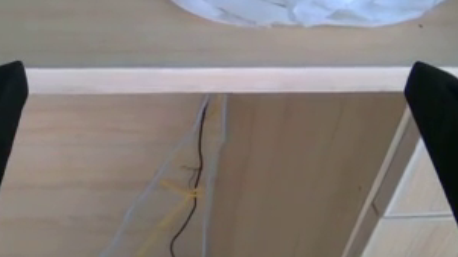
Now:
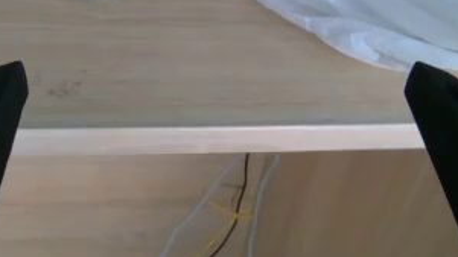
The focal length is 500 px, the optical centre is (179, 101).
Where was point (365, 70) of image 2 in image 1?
[208, 24]
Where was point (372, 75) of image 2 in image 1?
[211, 30]
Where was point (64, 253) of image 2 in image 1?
[29, 234]
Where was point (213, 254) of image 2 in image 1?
[175, 236]
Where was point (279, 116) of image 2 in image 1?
[101, 61]
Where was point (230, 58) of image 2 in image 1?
[82, 16]
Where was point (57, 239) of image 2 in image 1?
[21, 220]
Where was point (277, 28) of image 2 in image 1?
out of view
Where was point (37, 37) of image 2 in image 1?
out of view
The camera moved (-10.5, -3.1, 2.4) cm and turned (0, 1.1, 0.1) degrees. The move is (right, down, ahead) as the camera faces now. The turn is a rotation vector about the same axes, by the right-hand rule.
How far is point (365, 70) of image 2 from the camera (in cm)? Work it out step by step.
In image 1: (208, 24)
Lens distortion: small
Corrected for the turn = (208, 24) rotated by (0, -1.1, -0.1) degrees = (198, 24)
Shift in x = 198 - 365 = -167 px
Pixels from centre = 198 - 179 = 19 px
Depth = (focal length · move right - pixels from centre · move ahead) / shift = (500 · (-10.5) - 19 · 2.4) / (-167) = (-5250 - 45.6) / (-167) = -5295.6 / (-167) = 31.7 cm
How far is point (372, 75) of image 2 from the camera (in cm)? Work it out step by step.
In image 1: (211, 30)
Lens distortion: small
Corrected for the turn = (211, 30) rotated by (0, -1.1, -0.1) degrees = (201, 30)
Shift in x = 201 - 372 = -171 px
Pixels from centre = 201 - 179 = 22 px
Depth = (focal length · move right - pixels from centre · move ahead) / shift = (500 · (-10.5) - 22 · 2.4) / (-171) = (-5250 - 52.8) / (-171) = -5302.8 / (-171) = 31.0 cm
